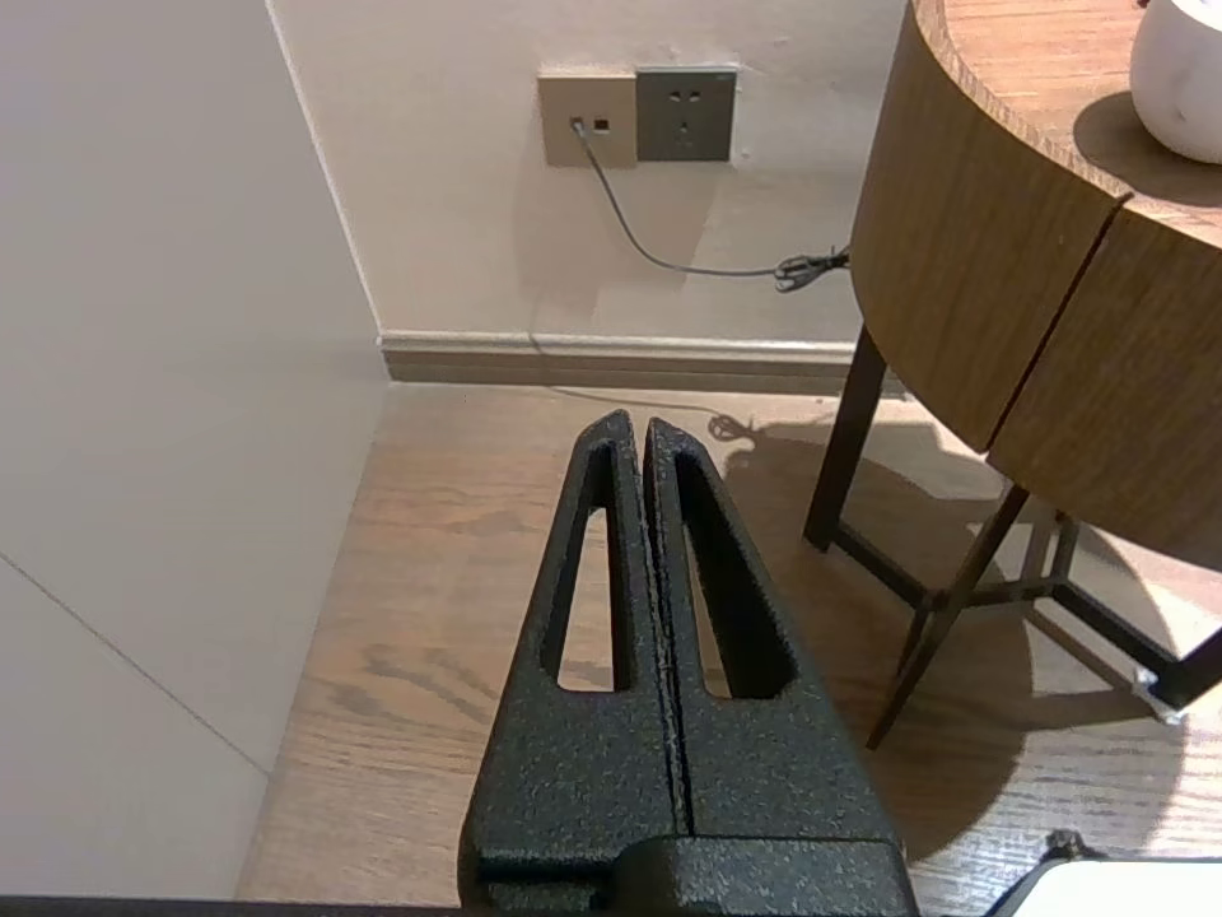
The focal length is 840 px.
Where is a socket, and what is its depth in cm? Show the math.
Pixel: (686, 93)
Endpoints: (637, 113), (732, 113)
Size in the image = 732 - 637 = 95 px
Physical size ≈ 8.2 cm
Distance from the camera = focal length * physical size / size in the image = 840 * 8.2 / 95 = 72.5 cm
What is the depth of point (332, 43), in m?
0.711
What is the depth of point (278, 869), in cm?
71.1
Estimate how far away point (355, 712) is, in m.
0.785
